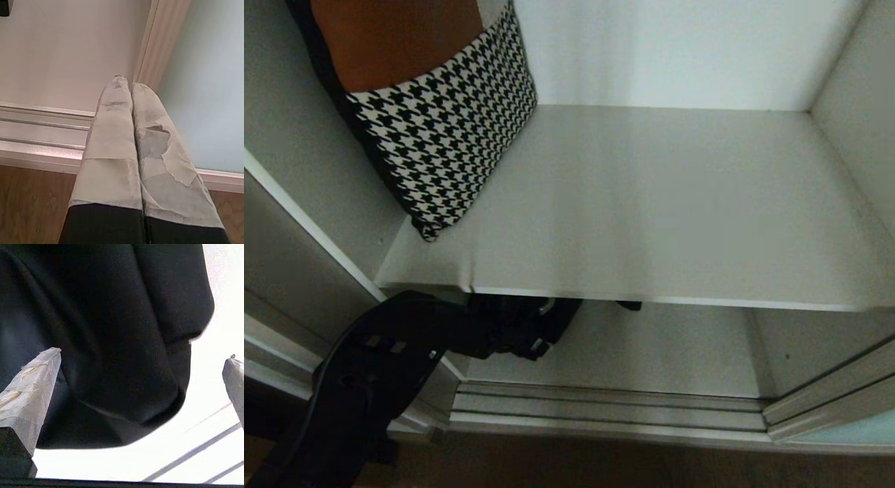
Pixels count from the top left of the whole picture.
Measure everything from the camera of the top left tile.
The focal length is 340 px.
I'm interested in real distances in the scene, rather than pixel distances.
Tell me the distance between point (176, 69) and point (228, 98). approximately 8.5 centimetres
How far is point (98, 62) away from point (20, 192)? approximately 31.1 centimetres
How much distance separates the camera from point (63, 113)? approximately 67.6 centimetres
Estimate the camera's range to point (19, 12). approximately 74.8 centimetres
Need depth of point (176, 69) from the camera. approximately 33.7 centimetres
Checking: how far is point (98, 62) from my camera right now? approximately 72.2 centimetres
